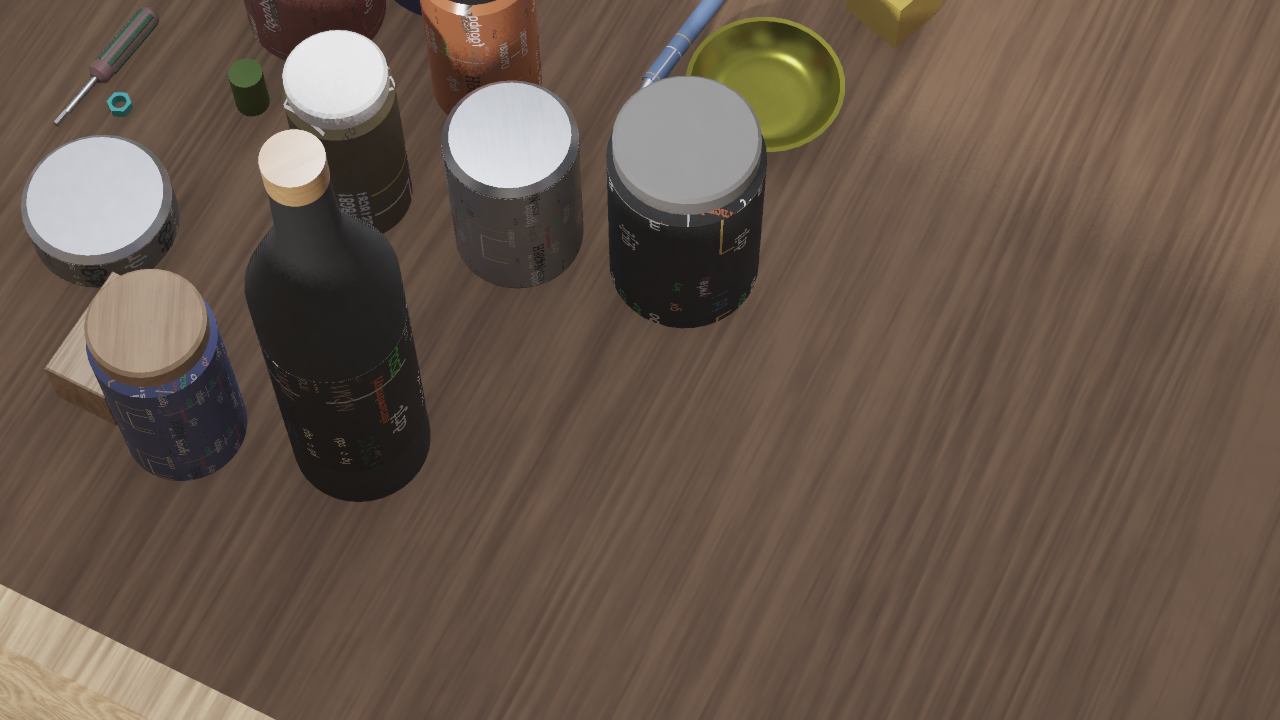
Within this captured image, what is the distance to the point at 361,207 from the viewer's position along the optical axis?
140.1 cm

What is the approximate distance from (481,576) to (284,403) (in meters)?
0.150

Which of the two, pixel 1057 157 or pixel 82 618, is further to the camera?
pixel 1057 157

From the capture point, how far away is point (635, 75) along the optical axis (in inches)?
58.59

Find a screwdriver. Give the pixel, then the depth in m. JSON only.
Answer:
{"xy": [115, 54], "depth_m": 1.480}

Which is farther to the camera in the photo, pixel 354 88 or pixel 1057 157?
pixel 1057 157

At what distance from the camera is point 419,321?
141.6 cm

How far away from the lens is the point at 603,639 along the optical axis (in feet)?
4.368

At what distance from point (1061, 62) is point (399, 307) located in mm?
480

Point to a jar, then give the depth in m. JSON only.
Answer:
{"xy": [165, 374], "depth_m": 1.259}

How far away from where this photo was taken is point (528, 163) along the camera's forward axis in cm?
133.4

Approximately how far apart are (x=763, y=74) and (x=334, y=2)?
0.256 meters

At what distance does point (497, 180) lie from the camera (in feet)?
4.362

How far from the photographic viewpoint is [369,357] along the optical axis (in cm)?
122.4

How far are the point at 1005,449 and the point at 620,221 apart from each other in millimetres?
249

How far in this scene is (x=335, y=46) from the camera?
133.8 centimetres

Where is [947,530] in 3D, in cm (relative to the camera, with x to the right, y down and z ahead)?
(16.7, 9.3, 135.8)

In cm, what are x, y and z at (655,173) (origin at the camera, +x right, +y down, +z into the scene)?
(0.8, -9.6, 129.4)

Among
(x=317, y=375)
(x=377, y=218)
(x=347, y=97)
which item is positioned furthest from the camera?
(x=377, y=218)
